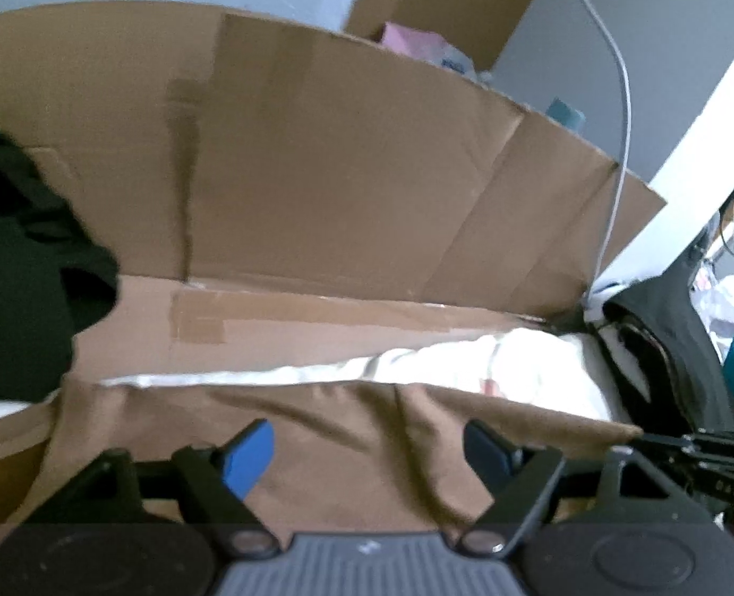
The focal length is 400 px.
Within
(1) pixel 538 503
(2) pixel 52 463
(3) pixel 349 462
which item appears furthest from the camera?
(3) pixel 349 462

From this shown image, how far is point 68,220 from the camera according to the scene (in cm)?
23.3

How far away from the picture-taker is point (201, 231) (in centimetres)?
27.5

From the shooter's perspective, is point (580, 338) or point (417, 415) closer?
point (417, 415)

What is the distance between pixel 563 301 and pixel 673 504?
400mm

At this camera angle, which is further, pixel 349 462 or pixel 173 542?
pixel 349 462

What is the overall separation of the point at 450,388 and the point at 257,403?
0.415 ft

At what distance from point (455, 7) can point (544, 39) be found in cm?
13.4

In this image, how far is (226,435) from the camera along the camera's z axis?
197 millimetres

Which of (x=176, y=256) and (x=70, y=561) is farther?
(x=176, y=256)

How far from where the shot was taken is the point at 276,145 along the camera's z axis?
23.9 centimetres

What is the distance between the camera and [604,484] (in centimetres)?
6.8

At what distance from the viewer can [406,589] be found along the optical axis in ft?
0.145

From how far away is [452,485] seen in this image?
0.738 ft

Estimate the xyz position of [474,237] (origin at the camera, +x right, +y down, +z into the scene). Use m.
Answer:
(0.091, -0.053, 0.329)

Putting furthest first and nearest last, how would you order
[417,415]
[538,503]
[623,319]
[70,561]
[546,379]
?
[623,319]
[546,379]
[417,415]
[538,503]
[70,561]

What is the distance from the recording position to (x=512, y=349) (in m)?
0.335

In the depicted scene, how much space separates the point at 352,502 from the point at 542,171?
0.274 m

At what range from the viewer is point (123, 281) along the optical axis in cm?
28.2

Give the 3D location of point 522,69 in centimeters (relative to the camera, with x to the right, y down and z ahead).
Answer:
(23.0, -35.0, 49.2)

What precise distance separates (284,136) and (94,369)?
0.657 feet

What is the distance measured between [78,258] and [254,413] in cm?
17.1

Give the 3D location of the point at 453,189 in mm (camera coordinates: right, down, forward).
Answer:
(65, -83, 289)
